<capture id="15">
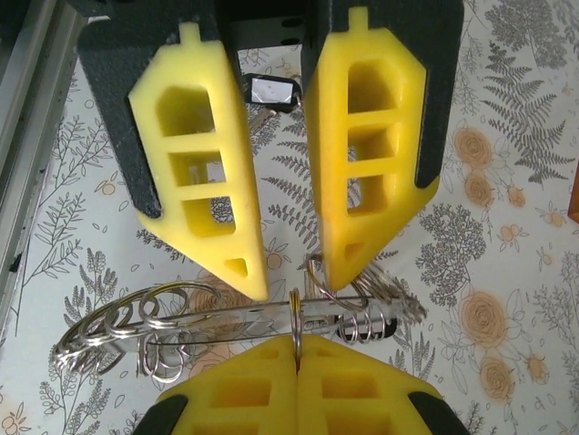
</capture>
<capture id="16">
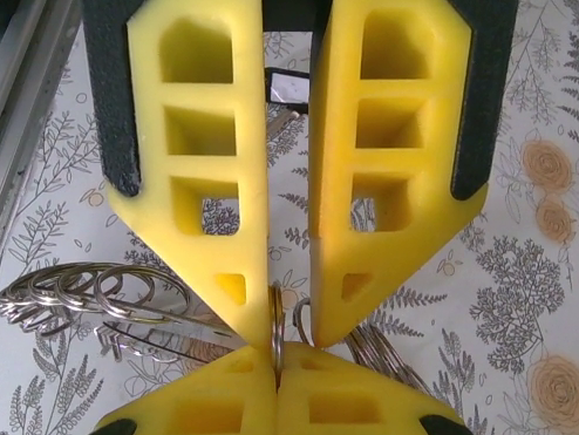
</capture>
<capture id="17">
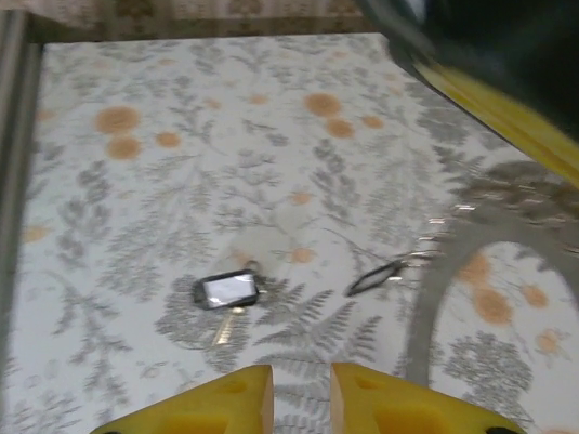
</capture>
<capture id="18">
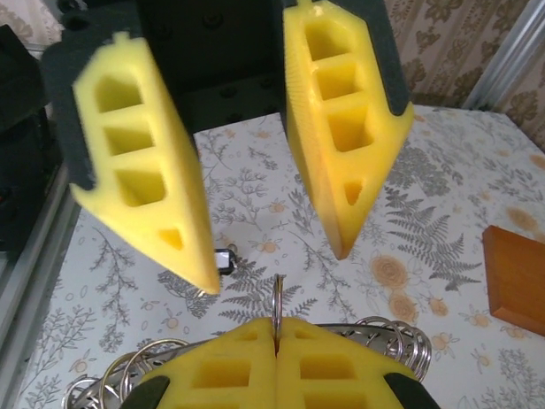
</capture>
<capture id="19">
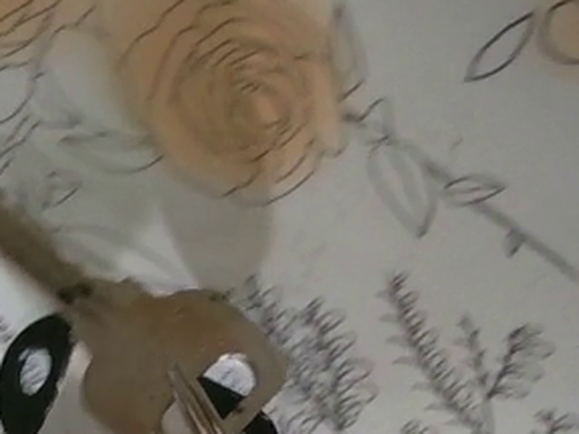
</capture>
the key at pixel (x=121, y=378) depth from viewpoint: 4.1 inches
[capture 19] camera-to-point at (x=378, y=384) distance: 4.1 inches
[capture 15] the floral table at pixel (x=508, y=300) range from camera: 10.8 inches
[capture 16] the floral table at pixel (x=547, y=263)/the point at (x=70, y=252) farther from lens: the floral table at pixel (x=547, y=263)
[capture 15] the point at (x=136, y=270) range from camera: 8.4 inches
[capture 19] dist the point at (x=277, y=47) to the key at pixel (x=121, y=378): 1.9 inches
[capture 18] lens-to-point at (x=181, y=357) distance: 2.8 inches
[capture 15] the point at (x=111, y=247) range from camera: 8.4 inches
